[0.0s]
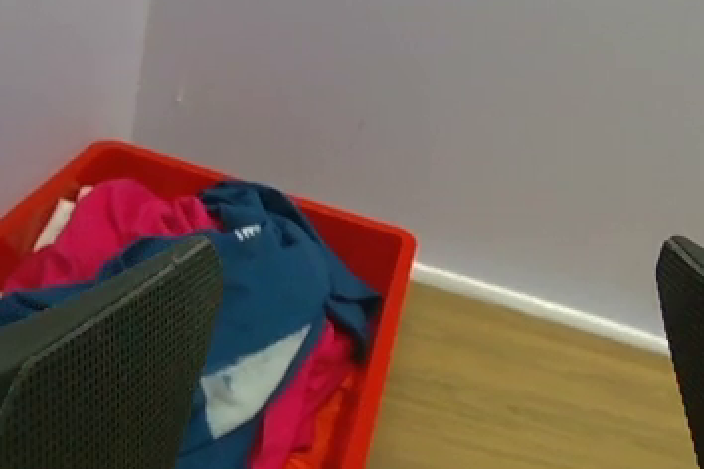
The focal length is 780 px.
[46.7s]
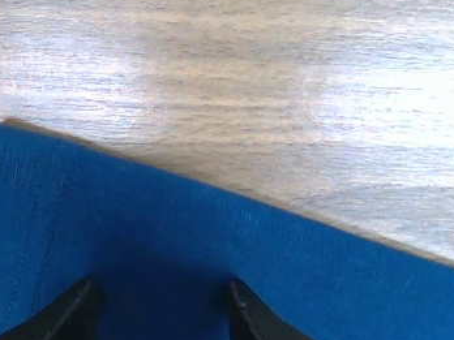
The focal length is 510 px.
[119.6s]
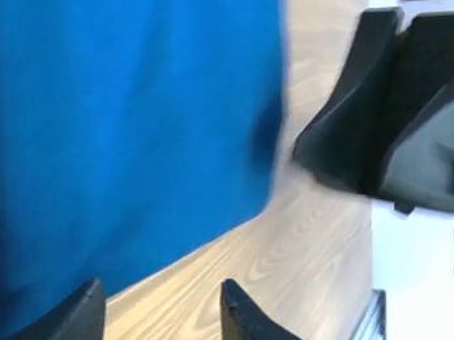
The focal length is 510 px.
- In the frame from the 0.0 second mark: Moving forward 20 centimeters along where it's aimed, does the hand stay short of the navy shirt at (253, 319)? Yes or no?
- no
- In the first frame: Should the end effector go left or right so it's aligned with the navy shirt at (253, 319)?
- left
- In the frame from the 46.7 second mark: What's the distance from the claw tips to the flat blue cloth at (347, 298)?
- About 5.6 centimeters straight-line.
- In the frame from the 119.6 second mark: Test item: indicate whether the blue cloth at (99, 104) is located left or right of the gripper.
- Left, that's it.
